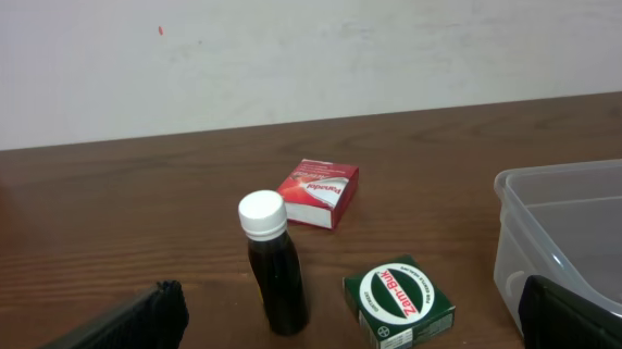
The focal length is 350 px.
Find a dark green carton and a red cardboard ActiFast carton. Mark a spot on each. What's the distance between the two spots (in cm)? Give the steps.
Dark green carton: pixel (402, 310), depth ~ 25.0 cm
Red cardboard ActiFast carton: pixel (318, 188), depth ~ 37.5 cm
Difference across the image ~ 10.6 cm
Depth difference = 37.5 - 25.0 = 12.5 cm
Total distance = sqrt(difference across the image**2 + depth difference**2) = sqrt(10.6**2 + 12.5**2) = 16.4 cm
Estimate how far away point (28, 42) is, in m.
0.52
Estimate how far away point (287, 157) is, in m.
0.51
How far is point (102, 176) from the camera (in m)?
0.50
